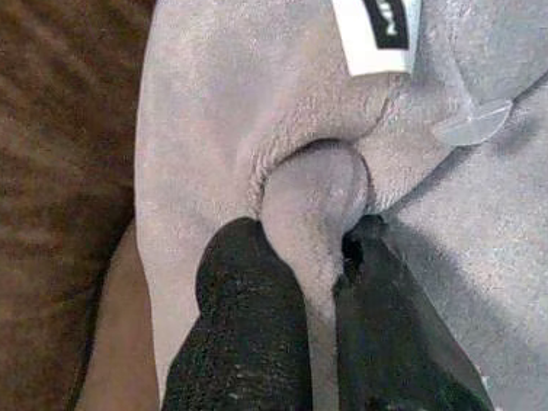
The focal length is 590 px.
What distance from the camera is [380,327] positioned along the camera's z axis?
7.0 centimetres

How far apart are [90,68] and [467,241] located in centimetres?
45.3

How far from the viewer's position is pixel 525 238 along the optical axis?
0.097 meters

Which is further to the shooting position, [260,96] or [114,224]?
[114,224]

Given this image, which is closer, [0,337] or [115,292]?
[0,337]

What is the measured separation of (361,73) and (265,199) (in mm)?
24

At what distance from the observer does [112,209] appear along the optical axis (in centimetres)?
58.4

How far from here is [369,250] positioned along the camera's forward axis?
83 millimetres

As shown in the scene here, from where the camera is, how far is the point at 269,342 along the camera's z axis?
0.067m

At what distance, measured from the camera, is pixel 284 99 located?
0.096m

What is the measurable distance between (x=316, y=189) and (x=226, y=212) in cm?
2.5

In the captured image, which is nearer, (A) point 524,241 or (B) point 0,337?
(A) point 524,241

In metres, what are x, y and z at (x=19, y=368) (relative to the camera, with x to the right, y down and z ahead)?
(-0.220, 0.141, 0.503)

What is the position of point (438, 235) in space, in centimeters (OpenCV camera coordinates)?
(2.7, 0.5, 9.8)

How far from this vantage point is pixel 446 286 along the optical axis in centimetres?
9.9

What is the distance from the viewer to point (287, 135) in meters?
0.093

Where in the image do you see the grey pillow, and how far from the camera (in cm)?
[384, 16], 8.7 cm

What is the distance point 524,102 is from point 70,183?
1.649ft
